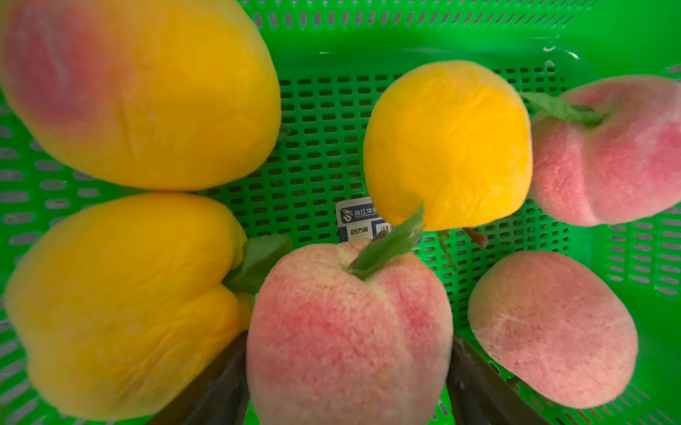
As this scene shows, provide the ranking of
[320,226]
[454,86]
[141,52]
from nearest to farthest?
[141,52]
[454,86]
[320,226]

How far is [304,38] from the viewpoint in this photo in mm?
127

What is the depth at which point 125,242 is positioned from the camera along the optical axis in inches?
2.96

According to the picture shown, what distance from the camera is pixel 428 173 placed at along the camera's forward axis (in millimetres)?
89

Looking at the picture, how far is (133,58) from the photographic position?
0.208ft

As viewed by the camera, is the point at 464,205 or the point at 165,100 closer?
the point at 165,100

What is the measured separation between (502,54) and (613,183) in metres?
0.10

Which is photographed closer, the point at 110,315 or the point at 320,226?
the point at 110,315

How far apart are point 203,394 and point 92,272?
48mm

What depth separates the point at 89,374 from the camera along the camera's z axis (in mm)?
69

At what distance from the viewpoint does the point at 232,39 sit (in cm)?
7.4

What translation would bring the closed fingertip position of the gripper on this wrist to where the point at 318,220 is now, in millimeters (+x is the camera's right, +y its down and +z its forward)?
(-17, -45, 49)

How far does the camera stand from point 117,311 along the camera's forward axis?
0.07 m

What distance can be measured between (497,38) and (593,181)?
98 mm

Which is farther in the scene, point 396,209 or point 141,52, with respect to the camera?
point 396,209

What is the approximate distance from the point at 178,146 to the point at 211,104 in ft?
0.06

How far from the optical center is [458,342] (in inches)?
3.37

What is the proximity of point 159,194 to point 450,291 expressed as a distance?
0.566 feet

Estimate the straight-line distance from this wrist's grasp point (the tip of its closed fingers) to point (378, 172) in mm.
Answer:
67

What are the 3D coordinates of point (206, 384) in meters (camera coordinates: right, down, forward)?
(-0.040, 0.047, 0.069)

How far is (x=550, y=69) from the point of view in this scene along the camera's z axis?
6.67 inches

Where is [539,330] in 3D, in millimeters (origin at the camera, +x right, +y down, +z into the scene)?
(94, 55, 115)

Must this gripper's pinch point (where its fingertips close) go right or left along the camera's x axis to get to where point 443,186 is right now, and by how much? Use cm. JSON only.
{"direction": "right", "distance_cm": 3.7}

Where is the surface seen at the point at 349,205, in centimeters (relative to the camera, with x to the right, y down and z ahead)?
(0.3, -0.3, 14.6)

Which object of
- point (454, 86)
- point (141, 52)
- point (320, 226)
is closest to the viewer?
point (141, 52)

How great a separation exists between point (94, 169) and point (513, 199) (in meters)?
0.14

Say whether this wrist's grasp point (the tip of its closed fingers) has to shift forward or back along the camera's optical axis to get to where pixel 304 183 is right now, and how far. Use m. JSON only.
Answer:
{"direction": "forward", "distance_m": 0.046}
